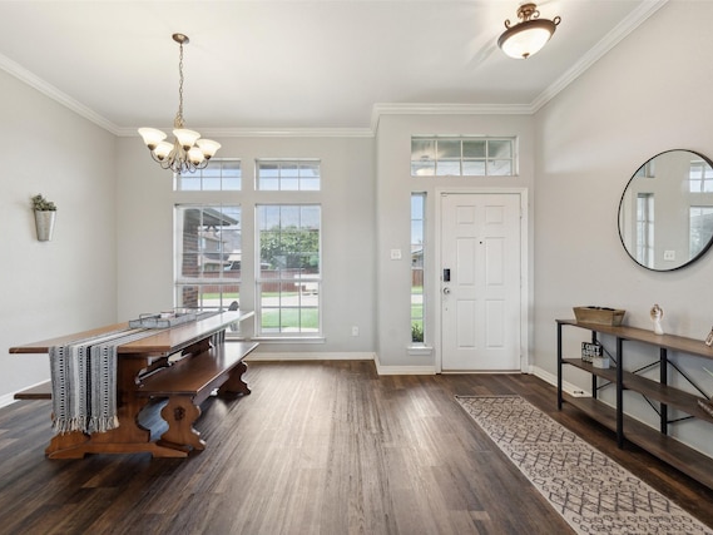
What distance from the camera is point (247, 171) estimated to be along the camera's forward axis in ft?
14.1

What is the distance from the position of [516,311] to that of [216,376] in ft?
10.3

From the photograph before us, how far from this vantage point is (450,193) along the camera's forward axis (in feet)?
12.3

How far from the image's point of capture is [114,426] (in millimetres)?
1938

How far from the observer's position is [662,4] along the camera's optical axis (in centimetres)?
224

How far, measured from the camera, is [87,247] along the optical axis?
3781 millimetres

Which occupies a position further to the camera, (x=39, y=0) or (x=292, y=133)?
(x=292, y=133)

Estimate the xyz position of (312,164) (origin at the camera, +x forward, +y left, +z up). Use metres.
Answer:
(4.38, 0.58, 1.35)

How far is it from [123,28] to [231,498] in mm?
3261

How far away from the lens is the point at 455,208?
12.4 feet

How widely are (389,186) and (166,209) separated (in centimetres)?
286

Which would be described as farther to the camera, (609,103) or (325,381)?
(325,381)

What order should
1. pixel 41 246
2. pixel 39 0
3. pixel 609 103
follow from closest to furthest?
pixel 39 0, pixel 609 103, pixel 41 246

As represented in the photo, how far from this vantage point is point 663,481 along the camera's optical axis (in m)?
1.87

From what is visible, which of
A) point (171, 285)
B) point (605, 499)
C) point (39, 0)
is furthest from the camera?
point (171, 285)

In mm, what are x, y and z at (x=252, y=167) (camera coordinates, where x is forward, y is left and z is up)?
(4292, 1347, 1293)

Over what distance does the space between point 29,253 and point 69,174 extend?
100 centimetres

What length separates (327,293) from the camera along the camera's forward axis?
4325 millimetres

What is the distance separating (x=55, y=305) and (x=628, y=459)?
4.97 m

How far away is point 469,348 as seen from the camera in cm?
377

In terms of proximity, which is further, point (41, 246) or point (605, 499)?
point (41, 246)

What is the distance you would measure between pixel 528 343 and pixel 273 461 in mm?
2978

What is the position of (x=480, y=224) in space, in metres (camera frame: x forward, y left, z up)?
(3.77, -1.38, 0.48)
